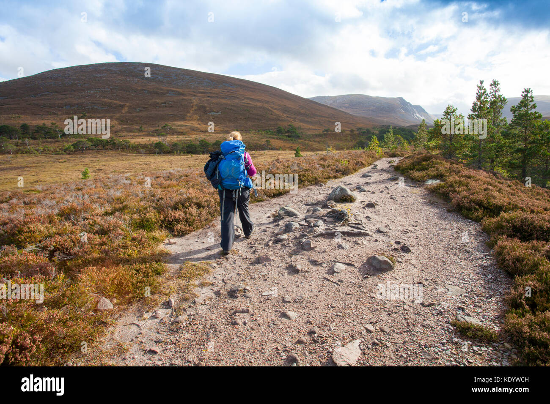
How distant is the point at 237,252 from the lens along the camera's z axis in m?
6.10

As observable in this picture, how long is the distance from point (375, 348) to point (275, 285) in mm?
2059

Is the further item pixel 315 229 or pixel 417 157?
pixel 417 157

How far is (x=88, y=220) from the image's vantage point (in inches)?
287

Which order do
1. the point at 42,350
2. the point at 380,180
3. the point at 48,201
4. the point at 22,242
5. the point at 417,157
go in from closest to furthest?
the point at 42,350 < the point at 22,242 < the point at 48,201 < the point at 380,180 < the point at 417,157

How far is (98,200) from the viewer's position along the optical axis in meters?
10.3

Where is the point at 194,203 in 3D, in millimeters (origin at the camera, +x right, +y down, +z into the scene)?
(-3270, 77, 9188)

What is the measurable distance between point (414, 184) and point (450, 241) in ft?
24.3

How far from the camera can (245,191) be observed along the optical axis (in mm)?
6223

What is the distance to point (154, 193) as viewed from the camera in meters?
11.2

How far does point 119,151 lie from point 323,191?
5570 cm

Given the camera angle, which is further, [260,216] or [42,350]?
[260,216]

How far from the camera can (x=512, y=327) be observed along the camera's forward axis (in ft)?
10.0

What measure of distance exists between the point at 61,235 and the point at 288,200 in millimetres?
8012

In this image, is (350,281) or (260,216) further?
(260,216)

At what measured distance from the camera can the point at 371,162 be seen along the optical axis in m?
20.8

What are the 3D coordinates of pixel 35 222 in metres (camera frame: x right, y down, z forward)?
(-7.67, 0.66, 7.25)

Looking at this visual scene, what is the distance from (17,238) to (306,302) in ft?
27.5

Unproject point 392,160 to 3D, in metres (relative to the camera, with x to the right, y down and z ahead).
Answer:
(10.86, -3.82, 20.95)

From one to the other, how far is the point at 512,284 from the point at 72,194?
1712 cm

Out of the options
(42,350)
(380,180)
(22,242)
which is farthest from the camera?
(380,180)

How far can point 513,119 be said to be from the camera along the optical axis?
24.9 metres

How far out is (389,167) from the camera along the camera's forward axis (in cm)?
1789
